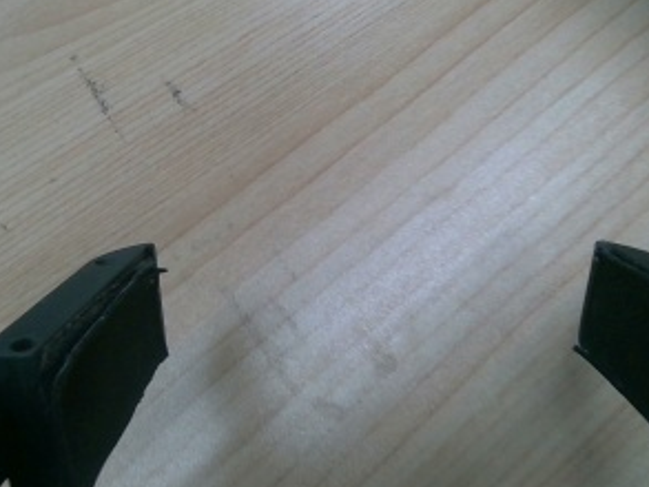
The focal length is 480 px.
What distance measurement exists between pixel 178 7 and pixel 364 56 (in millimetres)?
68

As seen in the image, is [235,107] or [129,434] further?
[235,107]

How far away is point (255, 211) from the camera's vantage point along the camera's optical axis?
0.432 ft

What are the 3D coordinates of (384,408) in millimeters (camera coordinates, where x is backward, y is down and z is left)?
(-111, 38, -14)

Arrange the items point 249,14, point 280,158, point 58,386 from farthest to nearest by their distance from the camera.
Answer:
point 249,14 > point 280,158 > point 58,386

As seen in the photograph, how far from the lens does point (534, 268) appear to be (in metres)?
0.118

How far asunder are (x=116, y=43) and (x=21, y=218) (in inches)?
2.60

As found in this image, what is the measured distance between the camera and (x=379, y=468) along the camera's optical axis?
106mm

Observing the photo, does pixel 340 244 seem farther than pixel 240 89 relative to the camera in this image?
No

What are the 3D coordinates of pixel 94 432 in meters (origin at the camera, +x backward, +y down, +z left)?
(-0.070, 0.028, 0.034)

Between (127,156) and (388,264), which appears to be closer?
(388,264)

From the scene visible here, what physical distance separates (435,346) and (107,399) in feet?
0.237

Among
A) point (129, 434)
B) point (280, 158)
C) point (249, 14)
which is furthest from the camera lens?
point (249, 14)

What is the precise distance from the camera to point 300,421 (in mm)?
112

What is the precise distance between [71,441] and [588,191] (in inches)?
4.89

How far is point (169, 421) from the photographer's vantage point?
0.115m

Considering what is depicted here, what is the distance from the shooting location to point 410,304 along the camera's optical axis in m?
0.118

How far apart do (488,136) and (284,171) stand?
57 millimetres

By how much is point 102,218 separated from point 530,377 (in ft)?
0.391

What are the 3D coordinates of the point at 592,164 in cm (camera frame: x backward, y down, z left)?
(-12.6, -2.1, -7.0)

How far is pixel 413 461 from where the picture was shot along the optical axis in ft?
0.348

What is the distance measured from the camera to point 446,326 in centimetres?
11.5

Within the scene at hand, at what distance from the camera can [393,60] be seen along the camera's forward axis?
0.144m
